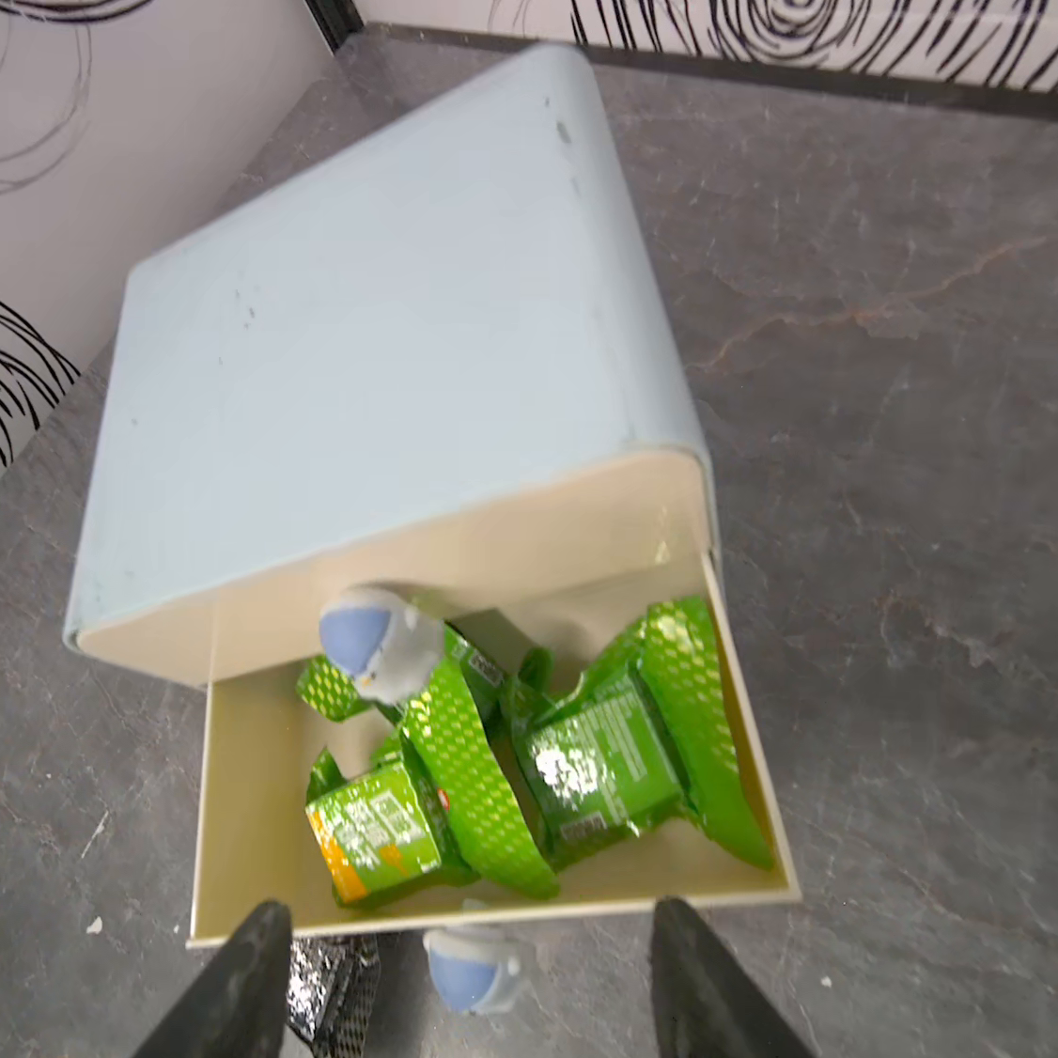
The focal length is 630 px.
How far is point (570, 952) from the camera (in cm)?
24.2
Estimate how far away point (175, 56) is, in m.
0.544
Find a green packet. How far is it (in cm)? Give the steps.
Location: (373, 816)
Edges: (318, 844), (442, 799)
Apparent size = sqrt((442 - 318)^2 + (844 - 799)^2) = 132 px
Physical size: about 4.4 cm
Depth = focal length * physical size / apparent size = 630 * 4.4 / 132 = 21.0 cm
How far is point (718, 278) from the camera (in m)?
0.325
